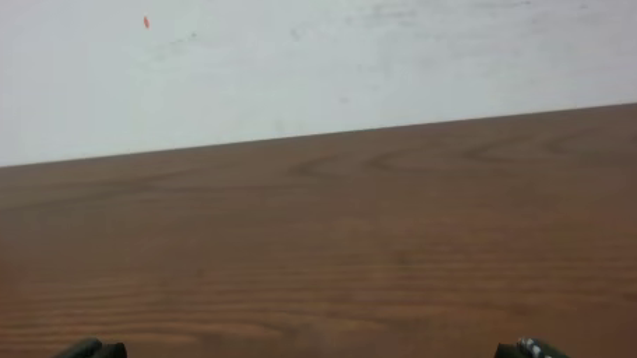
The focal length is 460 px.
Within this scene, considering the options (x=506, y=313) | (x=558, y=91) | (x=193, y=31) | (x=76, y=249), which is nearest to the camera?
(x=506, y=313)

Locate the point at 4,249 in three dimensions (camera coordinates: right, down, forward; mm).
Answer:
(-317, 71, 447)

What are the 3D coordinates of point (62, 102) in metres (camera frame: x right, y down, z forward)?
(-0.341, -0.101, 0.602)

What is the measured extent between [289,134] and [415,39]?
20.0cm

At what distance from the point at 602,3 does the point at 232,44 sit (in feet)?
1.453

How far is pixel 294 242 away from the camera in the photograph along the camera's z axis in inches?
16.13

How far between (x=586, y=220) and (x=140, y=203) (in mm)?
446

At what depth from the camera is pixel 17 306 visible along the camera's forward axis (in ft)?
1.201

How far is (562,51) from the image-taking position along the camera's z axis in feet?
1.873

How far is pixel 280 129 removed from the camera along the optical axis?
0.618 m

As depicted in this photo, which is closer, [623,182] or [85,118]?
[623,182]

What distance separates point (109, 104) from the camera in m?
0.602

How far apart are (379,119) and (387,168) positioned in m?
0.118

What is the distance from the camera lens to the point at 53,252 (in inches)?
17.04

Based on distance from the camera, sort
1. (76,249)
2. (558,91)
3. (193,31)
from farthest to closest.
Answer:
1. (558,91)
2. (193,31)
3. (76,249)

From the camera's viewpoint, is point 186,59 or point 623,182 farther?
point 186,59

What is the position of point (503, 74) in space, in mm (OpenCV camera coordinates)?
(234, -131, 585)

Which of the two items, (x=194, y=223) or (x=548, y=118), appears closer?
(x=194, y=223)

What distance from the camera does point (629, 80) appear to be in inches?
23.23

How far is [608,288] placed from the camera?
1.056 feet

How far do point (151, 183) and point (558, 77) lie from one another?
0.525m

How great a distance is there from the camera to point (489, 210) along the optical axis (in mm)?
422

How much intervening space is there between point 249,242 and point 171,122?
0.899 feet
